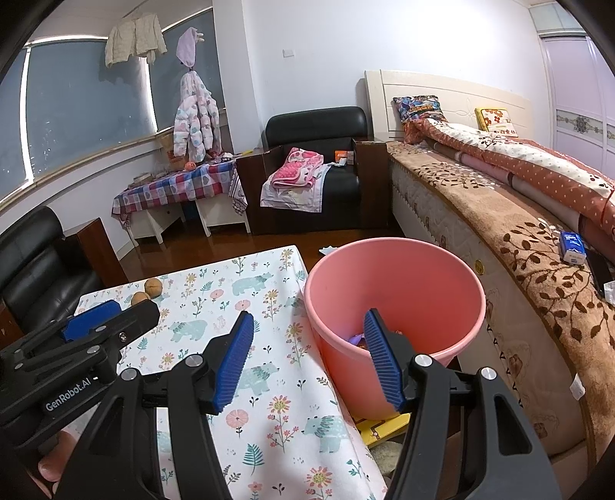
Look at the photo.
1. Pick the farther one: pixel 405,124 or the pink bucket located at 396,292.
pixel 405,124
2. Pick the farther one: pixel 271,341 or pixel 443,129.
pixel 443,129
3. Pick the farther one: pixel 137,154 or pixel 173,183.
pixel 137,154
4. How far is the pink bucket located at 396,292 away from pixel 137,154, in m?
approx. 2.54 m
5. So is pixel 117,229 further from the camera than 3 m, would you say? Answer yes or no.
no
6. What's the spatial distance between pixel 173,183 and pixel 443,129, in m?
approx. 1.77 m
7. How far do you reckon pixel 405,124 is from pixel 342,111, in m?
approx. 0.51 m
